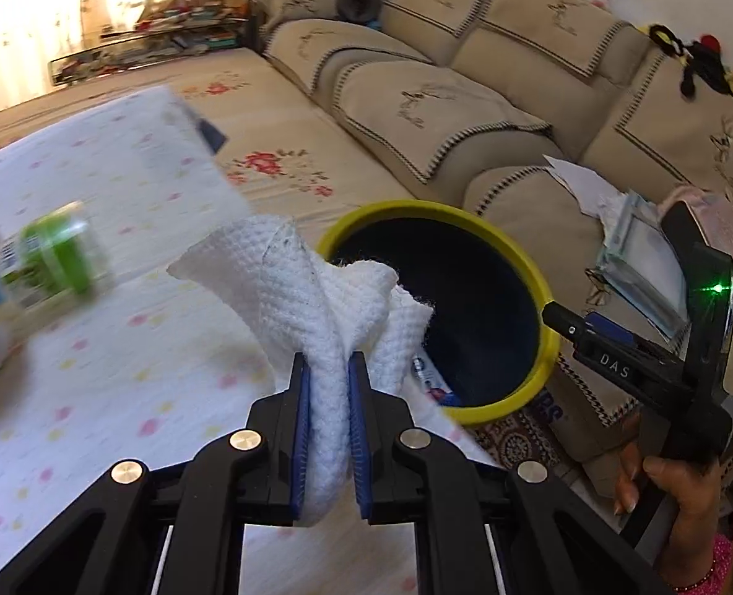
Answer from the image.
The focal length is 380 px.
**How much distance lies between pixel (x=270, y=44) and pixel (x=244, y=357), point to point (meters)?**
~1.962 meters

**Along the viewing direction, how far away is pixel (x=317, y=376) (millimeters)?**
~111 millimeters

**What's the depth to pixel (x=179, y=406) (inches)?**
~7.1 inches

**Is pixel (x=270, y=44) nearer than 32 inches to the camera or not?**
no

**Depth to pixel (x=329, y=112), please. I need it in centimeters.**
~140.8 centimeters

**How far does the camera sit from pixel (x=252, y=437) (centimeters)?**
~7.4 centimeters

